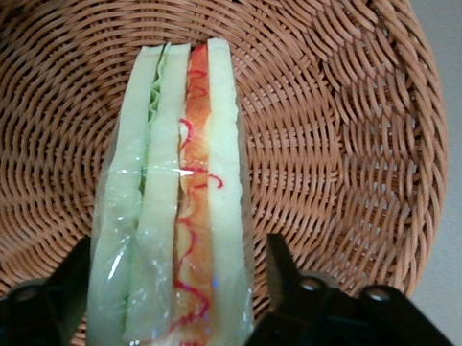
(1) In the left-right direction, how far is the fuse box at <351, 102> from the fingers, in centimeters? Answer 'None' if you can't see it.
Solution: None
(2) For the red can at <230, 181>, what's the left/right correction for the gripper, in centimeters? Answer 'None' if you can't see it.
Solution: None
